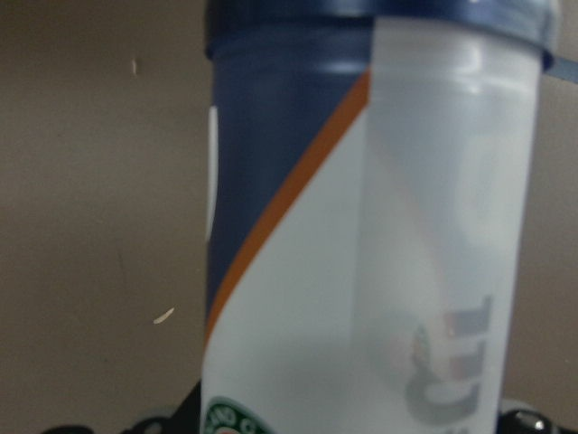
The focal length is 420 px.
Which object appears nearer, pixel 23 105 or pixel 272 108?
pixel 272 108

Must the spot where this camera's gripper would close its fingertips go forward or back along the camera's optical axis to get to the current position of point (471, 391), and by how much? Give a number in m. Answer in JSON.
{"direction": "back", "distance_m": 0.033}

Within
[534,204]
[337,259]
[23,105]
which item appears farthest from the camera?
[534,204]

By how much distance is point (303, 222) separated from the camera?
10.8cm

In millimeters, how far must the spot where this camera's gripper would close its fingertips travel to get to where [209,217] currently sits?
75

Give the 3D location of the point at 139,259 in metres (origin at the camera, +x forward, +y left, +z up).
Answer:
(0.171, 0.062, -0.017)

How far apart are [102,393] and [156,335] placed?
0.104 feet

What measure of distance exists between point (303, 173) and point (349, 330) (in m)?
0.04

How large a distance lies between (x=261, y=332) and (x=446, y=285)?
0.06 m

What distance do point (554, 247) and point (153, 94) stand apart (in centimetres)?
19.2

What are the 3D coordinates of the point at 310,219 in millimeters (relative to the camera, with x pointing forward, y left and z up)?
(108, -5, 0)

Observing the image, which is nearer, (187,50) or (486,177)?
(486,177)

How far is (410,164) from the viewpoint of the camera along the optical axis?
11.1 cm

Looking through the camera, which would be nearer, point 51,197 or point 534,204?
point 51,197

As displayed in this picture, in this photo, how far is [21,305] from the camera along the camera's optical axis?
0.17 metres

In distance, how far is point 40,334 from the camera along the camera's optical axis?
16.7cm

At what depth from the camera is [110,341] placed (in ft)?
0.56

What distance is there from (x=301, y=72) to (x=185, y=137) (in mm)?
81

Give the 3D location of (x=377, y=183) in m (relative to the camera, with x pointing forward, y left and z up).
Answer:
(0.108, -0.023, 0.009)

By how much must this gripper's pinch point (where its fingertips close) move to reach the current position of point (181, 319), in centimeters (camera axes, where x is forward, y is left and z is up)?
(1.3, 5.7, 1.6)

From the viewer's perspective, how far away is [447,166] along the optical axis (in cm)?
11.9

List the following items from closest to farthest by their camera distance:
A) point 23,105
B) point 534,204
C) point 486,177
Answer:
point 486,177, point 23,105, point 534,204

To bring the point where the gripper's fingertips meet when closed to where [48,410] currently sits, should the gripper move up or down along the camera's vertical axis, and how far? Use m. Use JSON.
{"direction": "down", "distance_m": 0.020}

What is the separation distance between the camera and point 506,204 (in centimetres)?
14.5

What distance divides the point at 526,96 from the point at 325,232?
0.340ft

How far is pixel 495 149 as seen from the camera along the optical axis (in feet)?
0.45

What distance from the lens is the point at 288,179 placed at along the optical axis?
0.358ft
